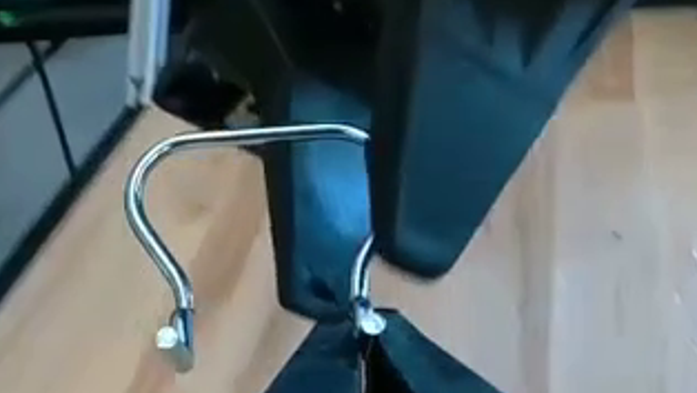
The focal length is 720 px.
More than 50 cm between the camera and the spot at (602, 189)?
nope
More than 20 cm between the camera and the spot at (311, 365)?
nope
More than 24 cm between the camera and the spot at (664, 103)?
yep
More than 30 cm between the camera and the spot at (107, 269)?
yep
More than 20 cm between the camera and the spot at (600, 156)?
yep
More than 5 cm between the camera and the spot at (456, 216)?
yep
